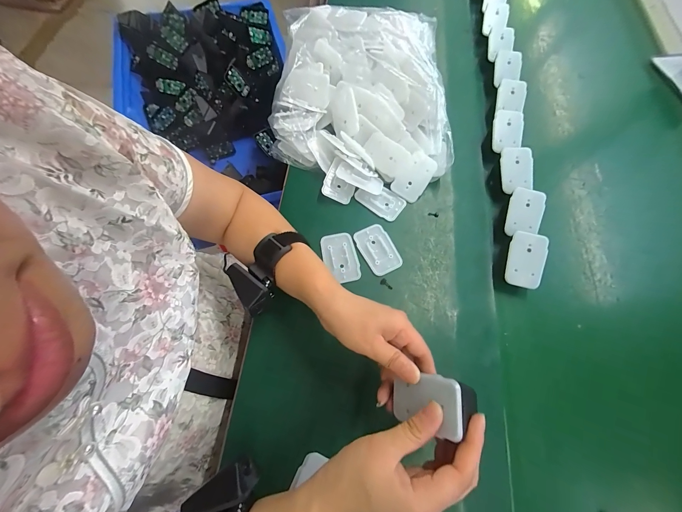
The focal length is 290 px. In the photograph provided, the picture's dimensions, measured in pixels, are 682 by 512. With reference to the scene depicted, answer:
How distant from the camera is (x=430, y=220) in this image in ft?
1.326

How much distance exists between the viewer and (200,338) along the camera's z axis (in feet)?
1.148

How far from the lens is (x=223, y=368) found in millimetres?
360

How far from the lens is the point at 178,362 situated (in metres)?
0.261

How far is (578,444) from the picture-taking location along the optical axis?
57.1 cm

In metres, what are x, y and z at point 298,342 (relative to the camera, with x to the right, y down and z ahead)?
(-0.049, 0.101, 0.331)

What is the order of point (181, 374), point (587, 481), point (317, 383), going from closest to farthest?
point (181, 374)
point (317, 383)
point (587, 481)

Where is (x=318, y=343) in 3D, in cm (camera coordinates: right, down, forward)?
(-2.6, 10.1, 33.0)

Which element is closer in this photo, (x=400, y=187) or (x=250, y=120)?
(x=400, y=187)

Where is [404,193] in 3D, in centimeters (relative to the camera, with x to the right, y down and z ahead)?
(9.2, -9.0, 41.6)

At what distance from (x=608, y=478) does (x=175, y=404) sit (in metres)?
0.745

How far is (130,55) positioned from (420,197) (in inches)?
29.24

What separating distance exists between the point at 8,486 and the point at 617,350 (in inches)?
33.70

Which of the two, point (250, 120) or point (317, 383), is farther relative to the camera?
point (250, 120)

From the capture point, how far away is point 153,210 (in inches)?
8.78

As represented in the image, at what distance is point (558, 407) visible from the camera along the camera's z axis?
61.4 centimetres

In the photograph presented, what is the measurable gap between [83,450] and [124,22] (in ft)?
2.866

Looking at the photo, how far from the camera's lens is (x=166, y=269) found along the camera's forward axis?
24.7 cm

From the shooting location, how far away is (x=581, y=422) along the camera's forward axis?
0.582 metres

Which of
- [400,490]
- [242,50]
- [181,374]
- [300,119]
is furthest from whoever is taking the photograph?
[242,50]

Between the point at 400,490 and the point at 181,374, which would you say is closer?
the point at 400,490

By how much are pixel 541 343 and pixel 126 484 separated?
802 mm

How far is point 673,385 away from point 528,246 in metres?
0.458
